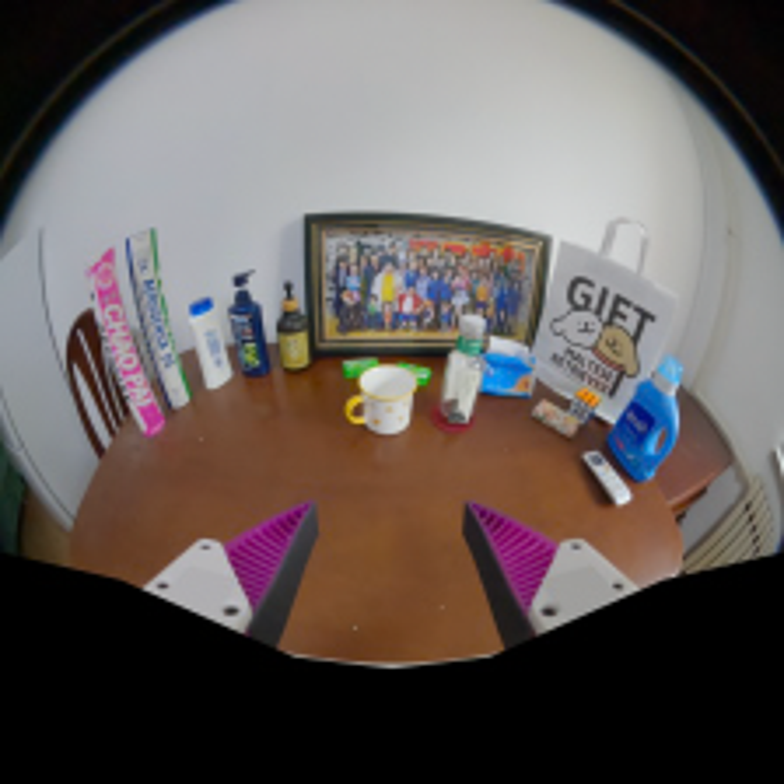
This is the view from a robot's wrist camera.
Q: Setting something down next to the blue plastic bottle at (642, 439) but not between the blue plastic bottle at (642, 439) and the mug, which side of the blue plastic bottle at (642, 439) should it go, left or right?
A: right
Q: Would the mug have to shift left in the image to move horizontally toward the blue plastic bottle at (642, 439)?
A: no
